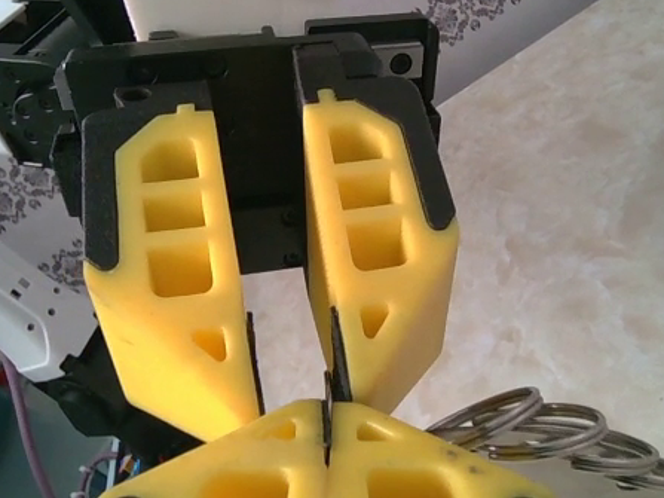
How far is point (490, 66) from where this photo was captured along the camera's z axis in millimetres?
769

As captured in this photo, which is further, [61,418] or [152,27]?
[61,418]

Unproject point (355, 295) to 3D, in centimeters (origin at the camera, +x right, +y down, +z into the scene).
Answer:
(0.4, 0.8, 10.1)

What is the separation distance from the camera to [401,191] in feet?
0.37

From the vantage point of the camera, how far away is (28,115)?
9.14 inches

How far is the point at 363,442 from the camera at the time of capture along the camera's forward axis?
0.257 ft

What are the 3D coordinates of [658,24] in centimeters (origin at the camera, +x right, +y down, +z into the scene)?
(34.3, -23.5, 59.7)

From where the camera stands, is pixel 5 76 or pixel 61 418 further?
pixel 61 418

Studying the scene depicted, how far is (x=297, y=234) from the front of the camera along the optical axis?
0.544ft

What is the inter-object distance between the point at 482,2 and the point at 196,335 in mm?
735

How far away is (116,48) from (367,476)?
4.33 inches

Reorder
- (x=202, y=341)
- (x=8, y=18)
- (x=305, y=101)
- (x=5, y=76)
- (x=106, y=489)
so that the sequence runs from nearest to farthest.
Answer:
(x=202, y=341), (x=305, y=101), (x=5, y=76), (x=8, y=18), (x=106, y=489)

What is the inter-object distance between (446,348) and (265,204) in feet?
1.09

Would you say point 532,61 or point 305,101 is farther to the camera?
point 532,61

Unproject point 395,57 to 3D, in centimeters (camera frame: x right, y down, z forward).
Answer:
(1.7, -5.2, 15.5)

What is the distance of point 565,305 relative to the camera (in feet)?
1.41

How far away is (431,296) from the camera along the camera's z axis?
0.10m

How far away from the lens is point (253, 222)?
160mm

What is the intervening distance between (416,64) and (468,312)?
344 millimetres

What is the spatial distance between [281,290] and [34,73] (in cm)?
42.8

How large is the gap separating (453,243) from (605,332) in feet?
1.11

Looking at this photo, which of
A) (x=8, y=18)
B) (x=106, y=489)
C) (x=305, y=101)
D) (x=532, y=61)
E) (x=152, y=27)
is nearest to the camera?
(x=305, y=101)

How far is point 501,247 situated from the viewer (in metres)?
0.50
